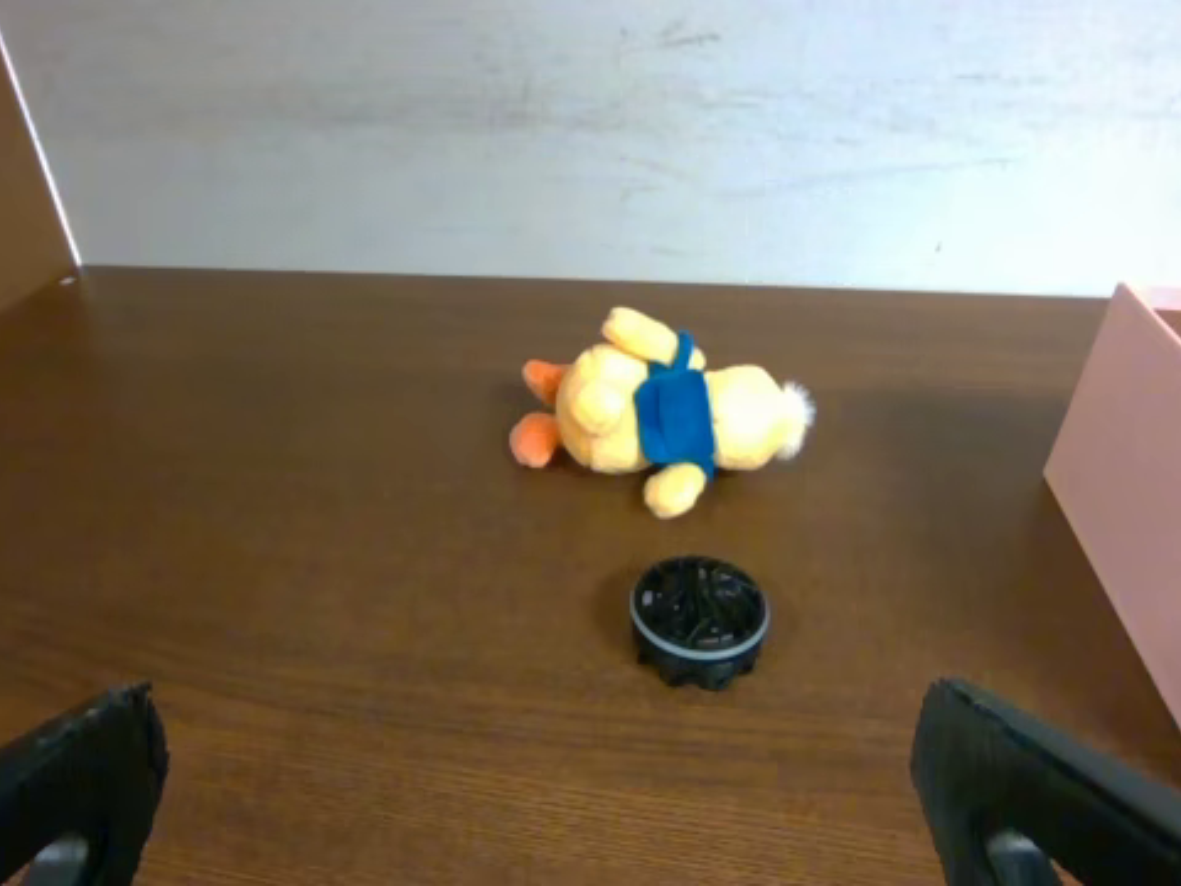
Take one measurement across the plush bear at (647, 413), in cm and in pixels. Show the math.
Physical size ≈ 14.2 cm
Endpoints: (524, 367), (770, 460)
Size in pixels = √((770 - 524)² + (460 - 367)²) = 263 px
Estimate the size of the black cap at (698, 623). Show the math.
Physical size ≈ 5.0 cm
Endpoints: (633, 623), (768, 623)
Size in pixels = 768 - 633 = 135 px
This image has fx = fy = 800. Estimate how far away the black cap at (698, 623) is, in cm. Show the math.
Depth = focal length × physical size / size in pixels = 800 × 5.0 / 135 = 29.6 cm
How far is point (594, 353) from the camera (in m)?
0.389
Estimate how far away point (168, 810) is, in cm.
26.4
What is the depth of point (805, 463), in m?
0.411
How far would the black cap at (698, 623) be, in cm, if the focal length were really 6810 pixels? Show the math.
Depth = focal length × physical size / size in pixels = 6810 × 5.0 / 135 = 252.2 cm
